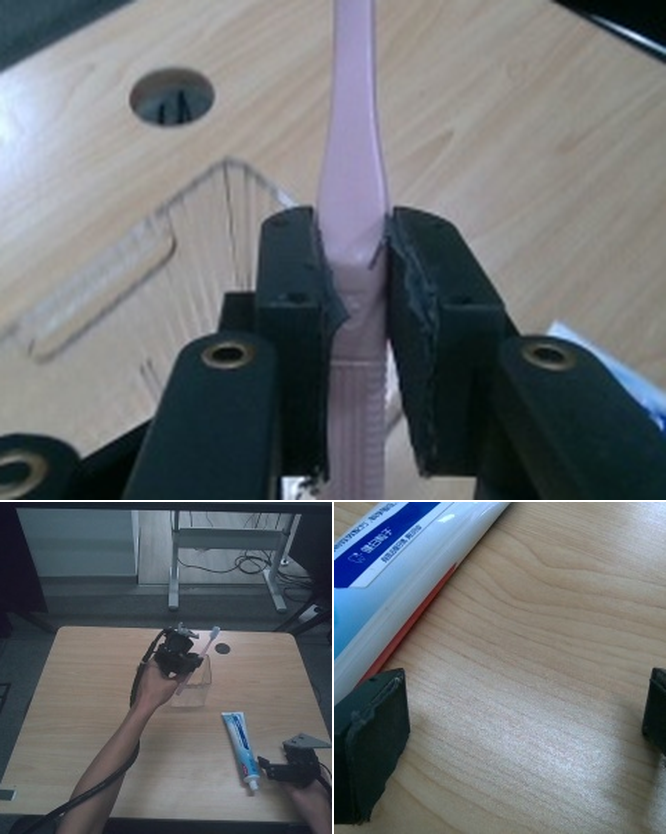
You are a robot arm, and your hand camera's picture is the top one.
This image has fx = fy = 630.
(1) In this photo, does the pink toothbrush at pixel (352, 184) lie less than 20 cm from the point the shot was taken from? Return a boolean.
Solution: True
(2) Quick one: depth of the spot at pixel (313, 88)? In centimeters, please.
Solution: Around 37.7 cm.
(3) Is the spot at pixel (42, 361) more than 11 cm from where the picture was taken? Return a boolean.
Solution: True
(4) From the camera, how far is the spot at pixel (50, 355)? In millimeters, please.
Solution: Around 177 mm.
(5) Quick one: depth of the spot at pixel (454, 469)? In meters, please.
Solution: Around 0.086 m.
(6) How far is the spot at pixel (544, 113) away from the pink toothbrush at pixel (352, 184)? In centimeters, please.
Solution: Around 30.6 cm.
